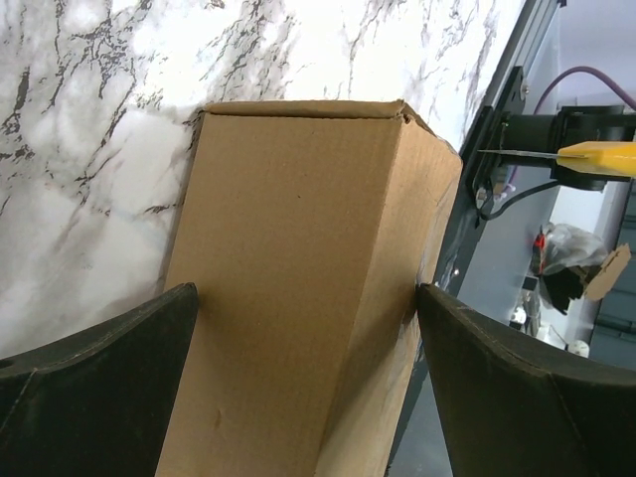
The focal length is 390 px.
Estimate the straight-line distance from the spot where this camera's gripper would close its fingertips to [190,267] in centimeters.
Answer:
4.7

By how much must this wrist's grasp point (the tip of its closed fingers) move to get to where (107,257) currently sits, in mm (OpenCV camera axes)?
(-76, -13, 1)

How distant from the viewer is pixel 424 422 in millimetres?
505

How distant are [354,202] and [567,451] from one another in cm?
7.7

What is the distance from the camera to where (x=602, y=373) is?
6.6 centimetres

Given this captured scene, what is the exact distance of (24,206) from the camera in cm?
12.6

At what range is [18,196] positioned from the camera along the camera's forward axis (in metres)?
0.124

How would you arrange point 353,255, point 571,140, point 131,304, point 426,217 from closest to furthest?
1. point 353,255
2. point 426,217
3. point 131,304
4. point 571,140

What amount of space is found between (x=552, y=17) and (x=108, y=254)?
0.715m

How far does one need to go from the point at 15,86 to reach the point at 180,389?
0.384 feet

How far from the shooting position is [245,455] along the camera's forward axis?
0.131 m

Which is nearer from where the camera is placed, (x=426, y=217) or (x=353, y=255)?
(x=353, y=255)

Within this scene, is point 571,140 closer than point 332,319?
No

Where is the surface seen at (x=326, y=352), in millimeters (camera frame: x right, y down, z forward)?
(2, 33, 117)

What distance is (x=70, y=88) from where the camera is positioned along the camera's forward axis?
0.423 ft

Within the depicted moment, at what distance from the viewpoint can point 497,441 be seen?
3.23 inches

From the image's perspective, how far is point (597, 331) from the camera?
2038mm

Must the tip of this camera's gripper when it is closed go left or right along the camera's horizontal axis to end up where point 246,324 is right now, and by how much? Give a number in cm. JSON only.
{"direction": "left", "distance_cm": 1.9}

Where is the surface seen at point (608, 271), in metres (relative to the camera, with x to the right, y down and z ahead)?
(1.240, 0.123, 1.656)

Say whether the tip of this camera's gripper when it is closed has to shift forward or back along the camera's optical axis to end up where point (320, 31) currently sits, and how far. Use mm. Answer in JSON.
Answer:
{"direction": "forward", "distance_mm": 66}

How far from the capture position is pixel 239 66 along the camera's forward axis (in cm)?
17.9

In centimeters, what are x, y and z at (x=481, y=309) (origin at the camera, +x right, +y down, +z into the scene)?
(25.5, 10.5, 61.4)

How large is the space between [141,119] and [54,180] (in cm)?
3.9

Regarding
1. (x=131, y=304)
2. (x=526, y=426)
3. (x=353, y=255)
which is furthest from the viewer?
(x=131, y=304)

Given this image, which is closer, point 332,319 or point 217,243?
point 332,319

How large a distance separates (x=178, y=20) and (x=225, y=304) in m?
0.113

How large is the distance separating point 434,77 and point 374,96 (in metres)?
0.100
